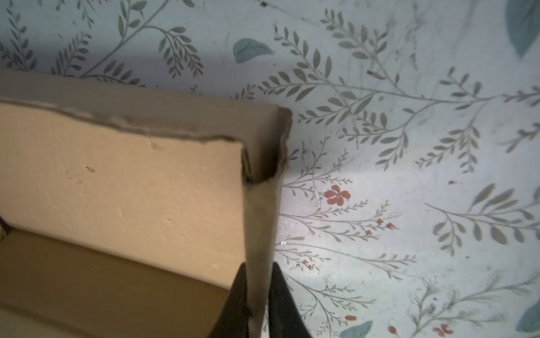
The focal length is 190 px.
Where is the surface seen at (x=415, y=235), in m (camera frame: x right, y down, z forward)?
(0.100, 0.043, 0.122)

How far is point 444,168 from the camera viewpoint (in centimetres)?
10.7

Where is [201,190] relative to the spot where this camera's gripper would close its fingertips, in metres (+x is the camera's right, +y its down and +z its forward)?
(-0.039, -0.033, 0.037)

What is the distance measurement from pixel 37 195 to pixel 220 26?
21.2 cm

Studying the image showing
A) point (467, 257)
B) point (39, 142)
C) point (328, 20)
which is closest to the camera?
point (328, 20)

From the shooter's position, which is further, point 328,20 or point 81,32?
point 81,32

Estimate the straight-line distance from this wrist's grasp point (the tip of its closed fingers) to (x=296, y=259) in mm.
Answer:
62

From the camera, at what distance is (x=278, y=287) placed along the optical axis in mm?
76

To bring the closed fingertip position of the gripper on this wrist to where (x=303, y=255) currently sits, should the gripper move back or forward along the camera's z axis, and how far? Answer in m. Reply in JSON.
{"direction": "forward", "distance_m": 0.049}

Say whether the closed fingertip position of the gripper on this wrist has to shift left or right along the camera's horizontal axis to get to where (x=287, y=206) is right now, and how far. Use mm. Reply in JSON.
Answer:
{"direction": "right", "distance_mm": 20}

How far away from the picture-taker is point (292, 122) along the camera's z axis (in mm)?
115

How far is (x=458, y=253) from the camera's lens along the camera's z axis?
0.12m

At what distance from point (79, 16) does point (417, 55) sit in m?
0.20

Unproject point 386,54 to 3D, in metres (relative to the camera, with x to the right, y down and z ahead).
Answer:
(0.064, -0.052, 0.096)

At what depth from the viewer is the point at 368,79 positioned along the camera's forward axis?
0.10m

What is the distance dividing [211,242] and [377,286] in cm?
12.7

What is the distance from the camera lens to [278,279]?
0.08 m

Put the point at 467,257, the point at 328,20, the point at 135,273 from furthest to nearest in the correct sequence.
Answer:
1. the point at 135,273
2. the point at 467,257
3. the point at 328,20

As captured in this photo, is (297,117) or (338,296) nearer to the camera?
(297,117)

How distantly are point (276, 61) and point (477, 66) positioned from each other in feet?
0.32

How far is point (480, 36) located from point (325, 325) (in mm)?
202

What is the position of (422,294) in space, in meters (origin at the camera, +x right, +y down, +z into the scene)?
(0.114, 0.085, 0.133)

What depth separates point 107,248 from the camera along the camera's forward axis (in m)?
0.18

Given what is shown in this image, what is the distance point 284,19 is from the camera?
0.329ft

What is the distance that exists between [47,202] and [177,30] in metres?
0.19

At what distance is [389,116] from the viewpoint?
104 mm

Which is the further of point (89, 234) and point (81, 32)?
point (89, 234)
